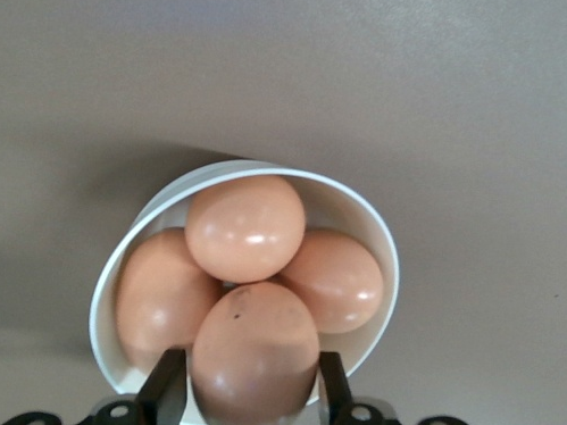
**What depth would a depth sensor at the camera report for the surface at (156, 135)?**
17.1 centimeters

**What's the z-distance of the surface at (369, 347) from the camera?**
18.7 centimeters

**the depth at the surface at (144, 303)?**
15.2 centimeters

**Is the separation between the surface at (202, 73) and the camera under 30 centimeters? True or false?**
true

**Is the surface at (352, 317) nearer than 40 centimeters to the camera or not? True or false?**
true

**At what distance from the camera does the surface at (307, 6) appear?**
16.7 centimeters

